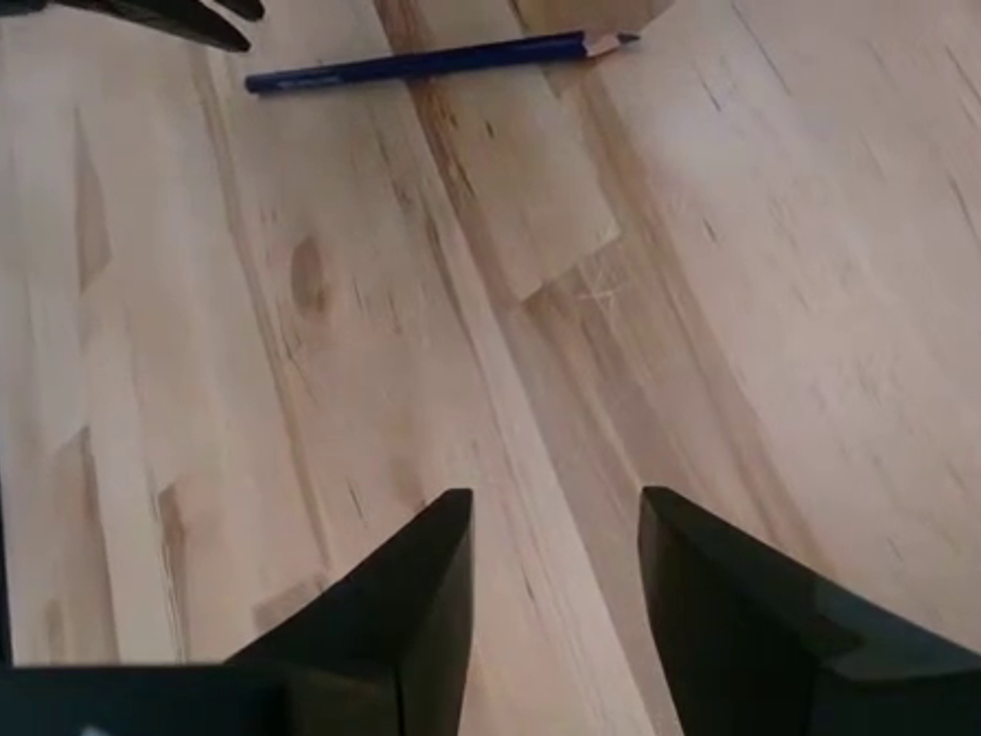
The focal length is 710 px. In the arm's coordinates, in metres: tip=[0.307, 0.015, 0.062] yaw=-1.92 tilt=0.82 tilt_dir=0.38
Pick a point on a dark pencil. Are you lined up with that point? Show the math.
Dark pencil: at (568, 44)
Where the gripper would land, going straight down: (721, 528)
Gap right in the image: about -0.033 m
Gap up in the image: about 0.139 m
Image right, in the arm's axes = (cos(yaw), sin(yaw)) = (cos(-1.92), sin(-1.92)) = (-0.342, -0.940)
Image up, in the arm's axes = (-sin(yaw), cos(yaw)) = (0.940, -0.342)
Move = gap right * image right + gap up * image up = -0.033 * (-0.342, -0.940) + 0.139 * (0.940, -0.342) = (0.142, -0.017) m
Target = tip + move = (0.307, 0.015) + (0.142, -0.017) = (0.449, -0.002) m
Distance to move = sqrt(0.142^2 + (-0.017)^2) = 0.143 m
Lined up (within 0.02 m)? 0.143 >= 0.02, so no
